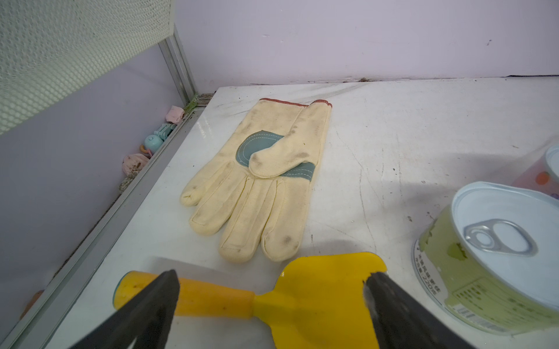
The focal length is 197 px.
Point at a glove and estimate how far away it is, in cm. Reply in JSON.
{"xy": [262, 181], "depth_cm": 22.3}
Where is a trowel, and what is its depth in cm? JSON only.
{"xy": [316, 290], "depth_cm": 15.2}
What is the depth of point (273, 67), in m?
0.395
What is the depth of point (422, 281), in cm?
15.6
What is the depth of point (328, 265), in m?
0.154
